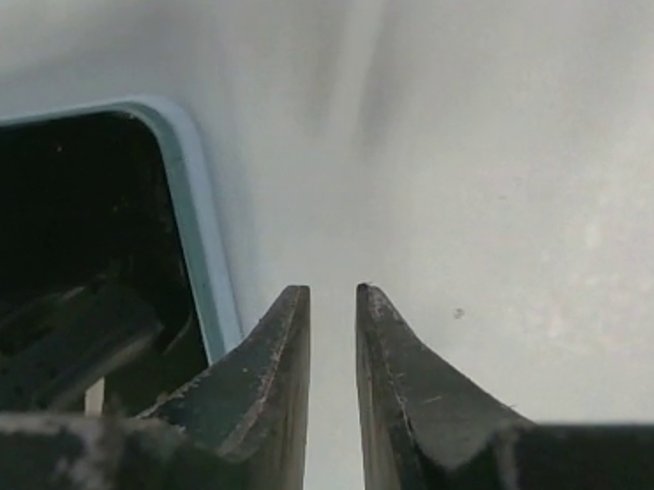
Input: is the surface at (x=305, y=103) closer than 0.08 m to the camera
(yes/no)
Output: No
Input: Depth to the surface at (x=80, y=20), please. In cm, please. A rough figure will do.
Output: 18
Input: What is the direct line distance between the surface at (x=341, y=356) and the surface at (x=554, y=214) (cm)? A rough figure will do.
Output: 7
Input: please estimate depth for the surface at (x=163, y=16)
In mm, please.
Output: 176
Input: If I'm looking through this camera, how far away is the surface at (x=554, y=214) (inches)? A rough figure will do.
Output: 7
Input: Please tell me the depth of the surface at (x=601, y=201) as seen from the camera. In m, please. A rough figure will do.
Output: 0.17
